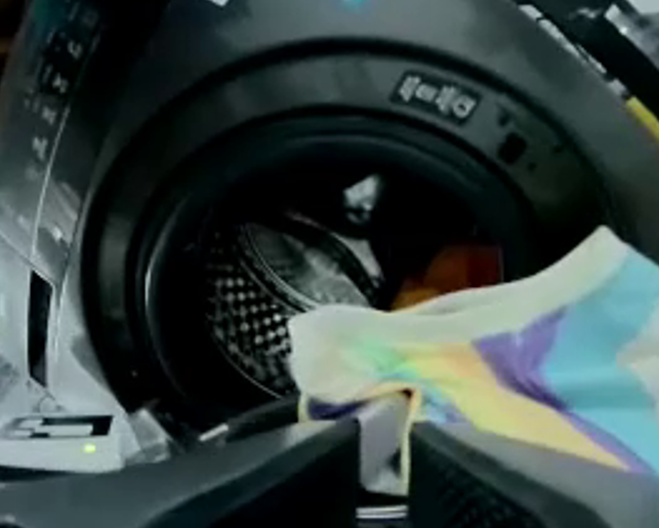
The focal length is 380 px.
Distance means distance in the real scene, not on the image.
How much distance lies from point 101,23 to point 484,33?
26.9 centimetres

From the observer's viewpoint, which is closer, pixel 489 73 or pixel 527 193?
pixel 489 73

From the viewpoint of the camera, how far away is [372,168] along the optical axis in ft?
0.865

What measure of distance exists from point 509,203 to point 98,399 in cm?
44.6

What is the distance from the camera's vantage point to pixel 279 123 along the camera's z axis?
253 mm

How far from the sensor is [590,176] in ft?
0.772

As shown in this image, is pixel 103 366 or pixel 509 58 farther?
pixel 103 366

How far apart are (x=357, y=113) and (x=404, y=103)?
3.3 cm

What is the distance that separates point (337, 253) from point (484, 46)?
1.913ft

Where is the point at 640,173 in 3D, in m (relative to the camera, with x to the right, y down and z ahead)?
(0.239, -0.068, 0.229)

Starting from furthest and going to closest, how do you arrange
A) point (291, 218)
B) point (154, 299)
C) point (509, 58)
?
point (291, 218) → point (154, 299) → point (509, 58)

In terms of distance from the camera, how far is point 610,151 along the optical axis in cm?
22.5

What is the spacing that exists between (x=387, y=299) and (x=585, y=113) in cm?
61.7

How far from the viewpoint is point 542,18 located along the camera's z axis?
0.316 metres

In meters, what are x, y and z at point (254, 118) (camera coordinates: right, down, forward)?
(-0.054, -0.100, 0.252)

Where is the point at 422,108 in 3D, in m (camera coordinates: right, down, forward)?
(0.061, -0.105, 0.236)

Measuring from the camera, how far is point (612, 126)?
219 millimetres

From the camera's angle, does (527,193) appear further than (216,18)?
Yes

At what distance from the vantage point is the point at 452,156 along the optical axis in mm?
248

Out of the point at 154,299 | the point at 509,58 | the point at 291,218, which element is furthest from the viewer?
the point at 291,218

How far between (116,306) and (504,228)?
13.32 inches

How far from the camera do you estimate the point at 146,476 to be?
69 millimetres

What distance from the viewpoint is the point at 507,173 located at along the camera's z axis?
0.247 m
